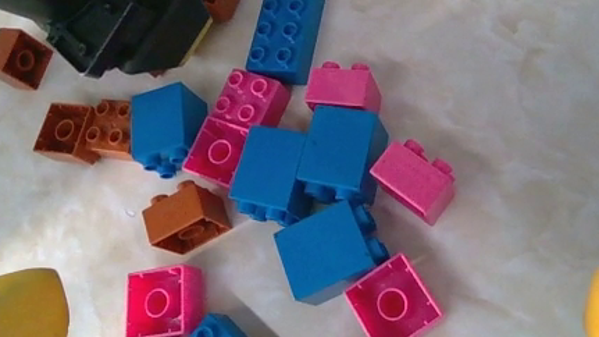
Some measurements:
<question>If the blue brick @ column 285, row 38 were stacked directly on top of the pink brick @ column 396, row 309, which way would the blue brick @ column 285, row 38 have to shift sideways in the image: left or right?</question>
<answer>Right</answer>
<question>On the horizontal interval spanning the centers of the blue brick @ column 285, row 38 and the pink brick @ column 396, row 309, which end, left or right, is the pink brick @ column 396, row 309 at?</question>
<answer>Right</answer>
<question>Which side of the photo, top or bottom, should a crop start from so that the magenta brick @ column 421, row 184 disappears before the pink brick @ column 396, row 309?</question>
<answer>Top</answer>
